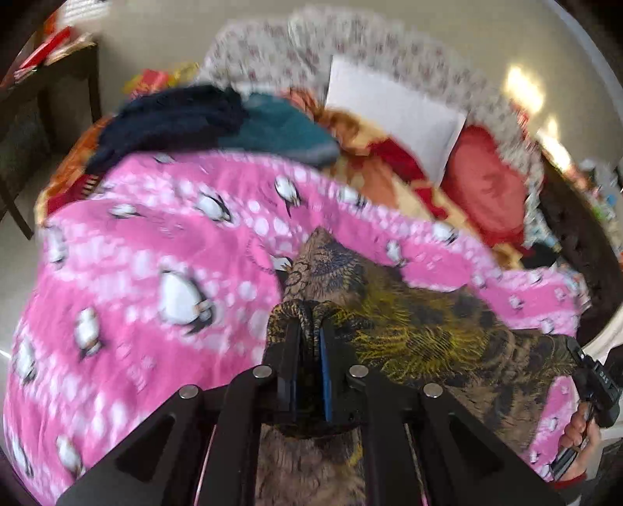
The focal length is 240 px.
less depth (the spot at pixel (x=343, y=152) vs the spot at pixel (x=308, y=346)) - The spot at pixel (x=308, y=346)
depth reading for the spot at pixel (x=159, y=174) - 25 cm
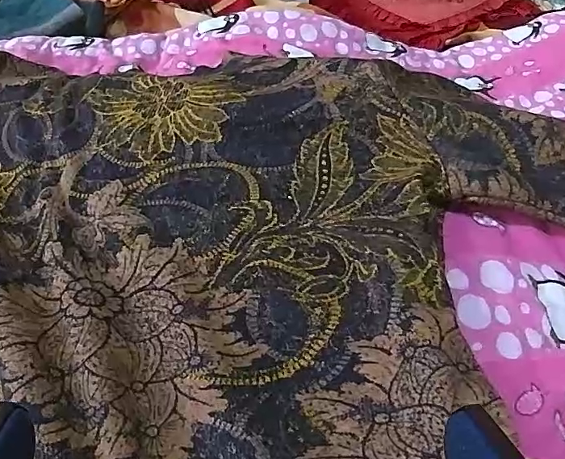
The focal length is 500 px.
less depth (the spot at pixel (x=27, y=173) vs the spot at pixel (x=35, y=333)) - The spot at pixel (x=35, y=333)
depth reading for the spot at pixel (x=526, y=181) - 27 cm
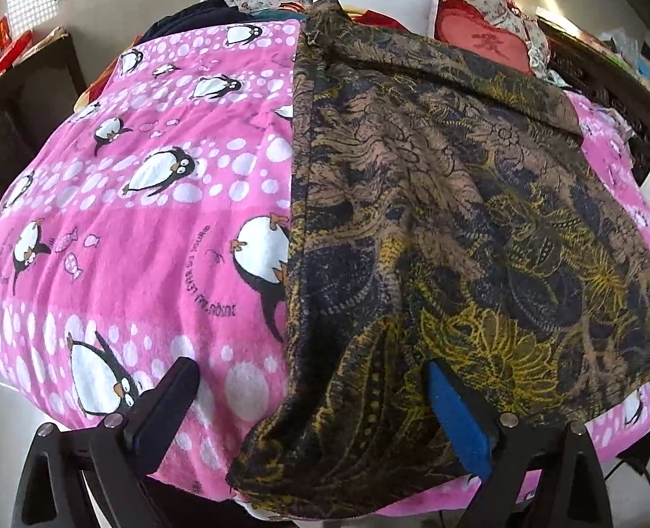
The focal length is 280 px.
less depth (the spot at pixel (x=514, y=345) vs the spot at pixel (x=310, y=49)) - The spot at pixel (x=514, y=345)
depth reading for the spot at pixel (x=215, y=490) - 9 cm
